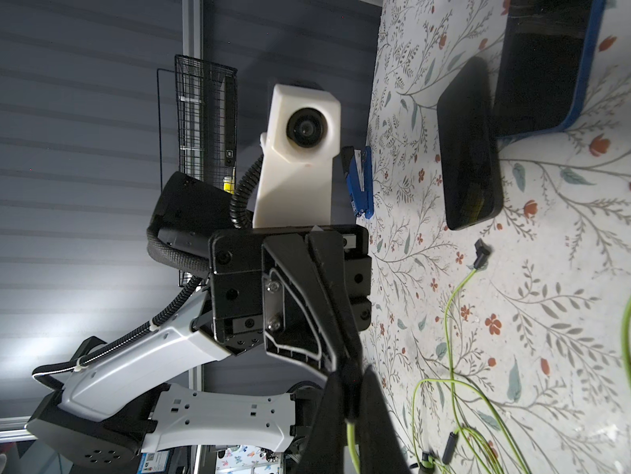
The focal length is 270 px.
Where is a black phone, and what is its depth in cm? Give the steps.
Pixel: (472, 187)
Edge pixels: (461, 68), (476, 222)
Size in pixels = √((476 - 461)² + (222 - 68)²) = 155 px
Real size ≈ 14.8 cm
Depth = focal length × real size / size in pixels = 270 × 14.8 / 155 = 25.8 cm
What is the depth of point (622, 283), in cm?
14.1
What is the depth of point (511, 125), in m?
0.208
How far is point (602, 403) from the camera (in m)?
0.147
